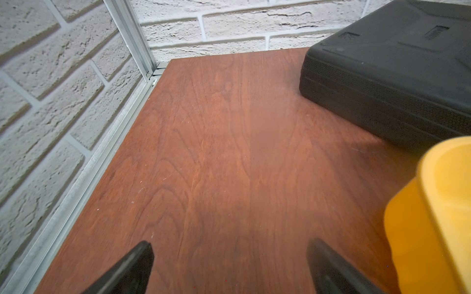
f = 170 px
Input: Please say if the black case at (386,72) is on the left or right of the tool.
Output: Pretty sure it's right.
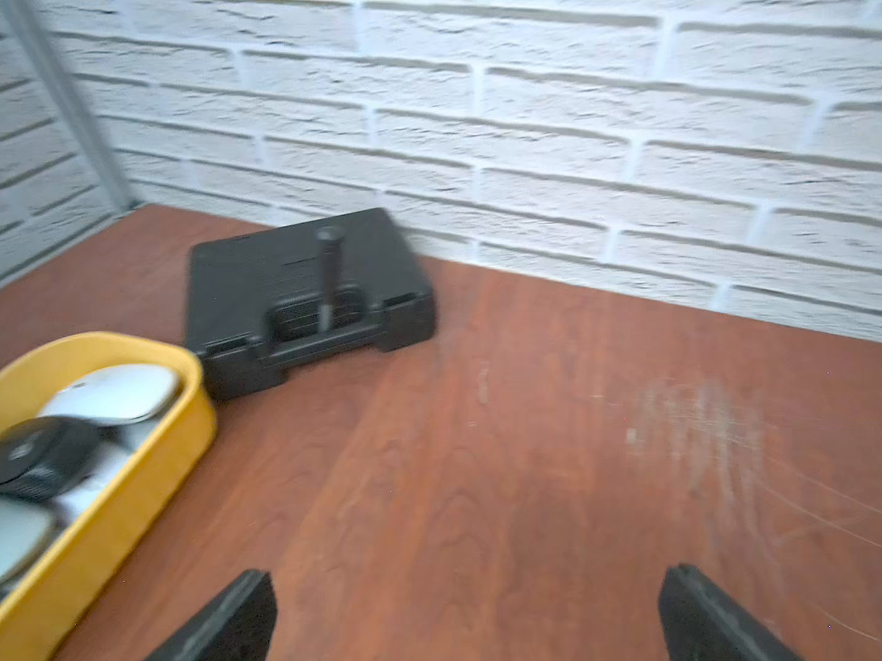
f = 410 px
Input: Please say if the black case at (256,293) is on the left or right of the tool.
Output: Pretty sure it's left.
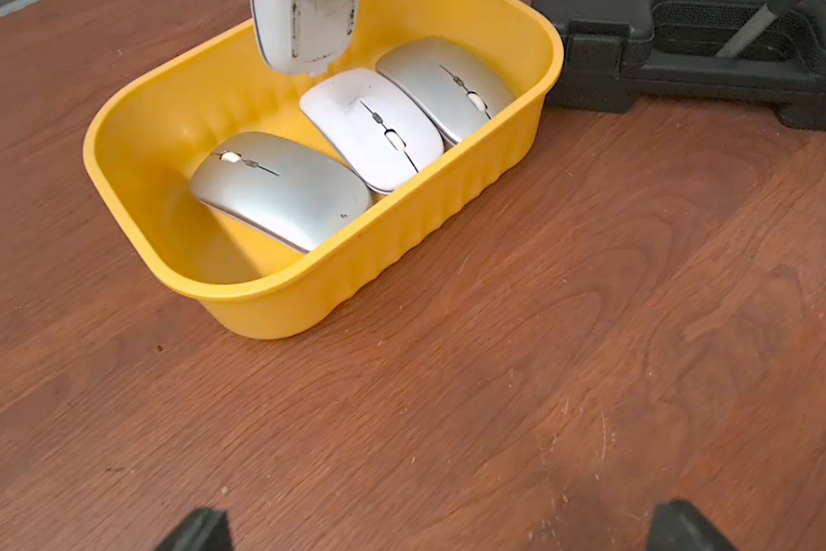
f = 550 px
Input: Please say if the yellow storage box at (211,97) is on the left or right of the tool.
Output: Pretty sure it's left.
